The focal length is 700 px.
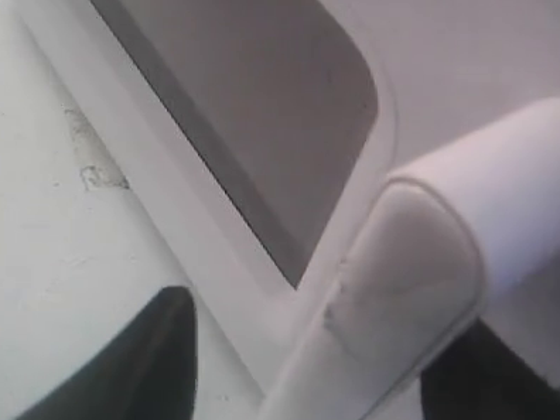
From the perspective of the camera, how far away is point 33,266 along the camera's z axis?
322 millimetres

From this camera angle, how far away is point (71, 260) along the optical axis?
1.069ft

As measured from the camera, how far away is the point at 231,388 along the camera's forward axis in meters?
0.302

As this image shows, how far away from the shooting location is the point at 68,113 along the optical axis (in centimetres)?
36.7

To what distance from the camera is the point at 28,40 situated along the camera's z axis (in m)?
0.390

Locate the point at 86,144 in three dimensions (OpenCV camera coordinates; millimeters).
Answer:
(-97, -33, 357)

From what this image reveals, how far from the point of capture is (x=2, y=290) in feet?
1.030

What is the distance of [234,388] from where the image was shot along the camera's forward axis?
30.2 centimetres

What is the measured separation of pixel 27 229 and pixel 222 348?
107 millimetres

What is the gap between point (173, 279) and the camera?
1.063ft

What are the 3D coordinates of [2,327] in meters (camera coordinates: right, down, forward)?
(-0.116, 0.049, 0.305)

